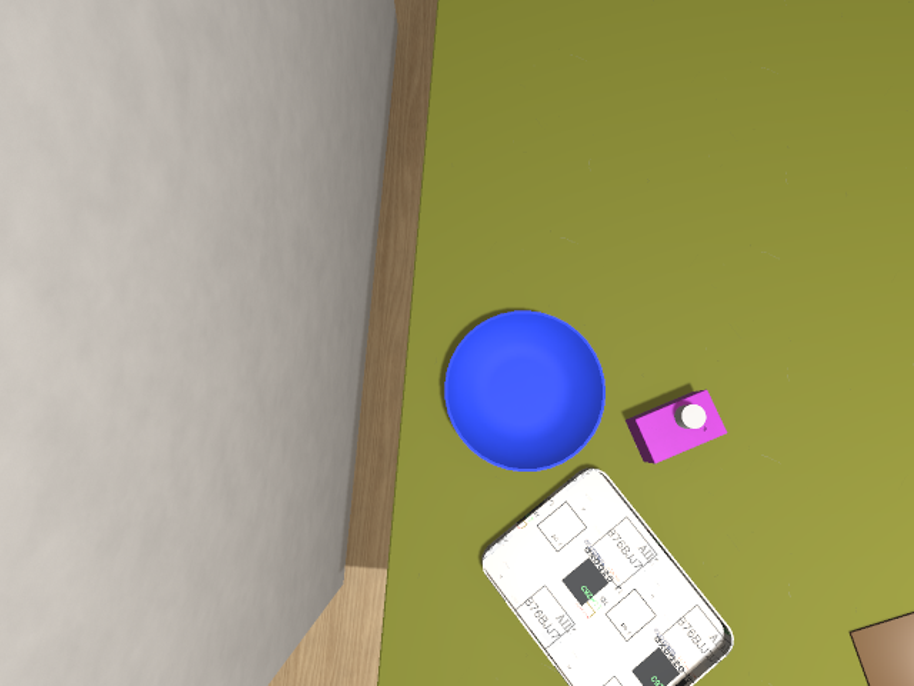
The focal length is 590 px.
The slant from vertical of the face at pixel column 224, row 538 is 0 degrees.
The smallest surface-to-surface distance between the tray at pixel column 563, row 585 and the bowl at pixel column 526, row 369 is 1.1 inches.
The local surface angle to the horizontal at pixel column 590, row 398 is 46 degrees.
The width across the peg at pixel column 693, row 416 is 1.0 inches.
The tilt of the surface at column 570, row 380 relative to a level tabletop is 28 degrees.
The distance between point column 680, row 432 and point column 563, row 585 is 8.3 inches.
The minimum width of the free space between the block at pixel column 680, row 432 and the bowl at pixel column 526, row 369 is 1.3 inches.
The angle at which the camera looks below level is 82 degrees.
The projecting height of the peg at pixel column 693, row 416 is 0.8 inches.
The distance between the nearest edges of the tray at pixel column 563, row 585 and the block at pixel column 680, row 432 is 1.8 inches.
